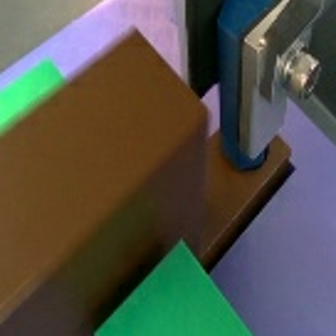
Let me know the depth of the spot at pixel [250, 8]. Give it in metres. 0.135
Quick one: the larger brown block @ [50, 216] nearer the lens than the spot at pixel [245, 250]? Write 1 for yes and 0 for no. 1
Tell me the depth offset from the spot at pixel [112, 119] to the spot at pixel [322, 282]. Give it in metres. 0.062
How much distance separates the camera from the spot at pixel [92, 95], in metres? 0.098
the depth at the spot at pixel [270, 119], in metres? 0.140
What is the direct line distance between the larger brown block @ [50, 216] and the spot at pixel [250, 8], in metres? 0.089
